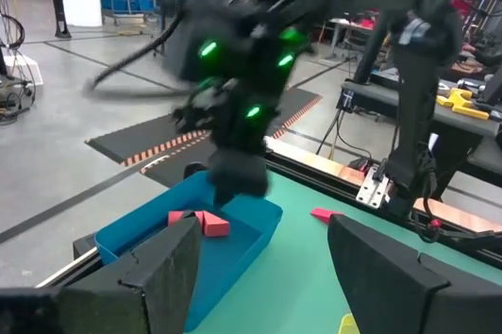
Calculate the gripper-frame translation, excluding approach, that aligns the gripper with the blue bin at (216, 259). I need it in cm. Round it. 5 to the left, 25 down
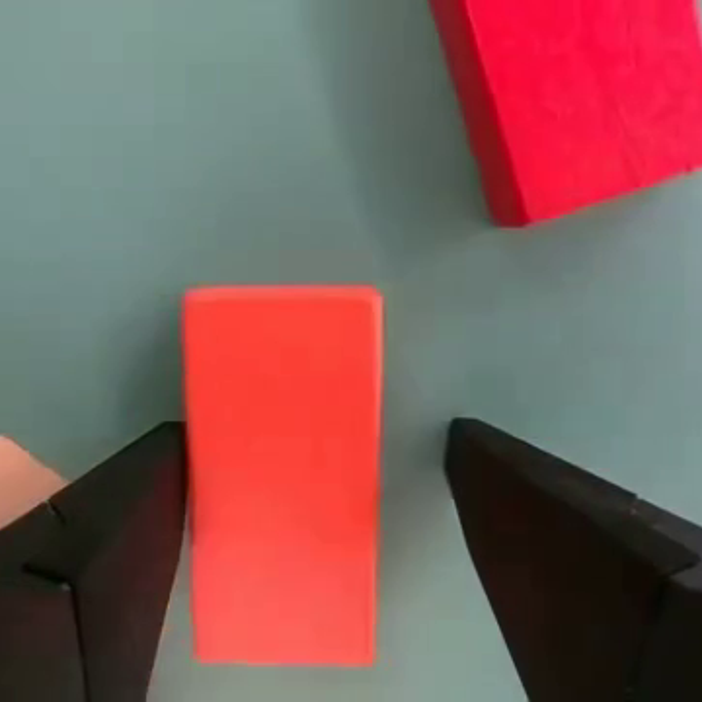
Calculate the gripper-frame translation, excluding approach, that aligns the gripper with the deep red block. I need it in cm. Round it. 3 to the right, 6 up
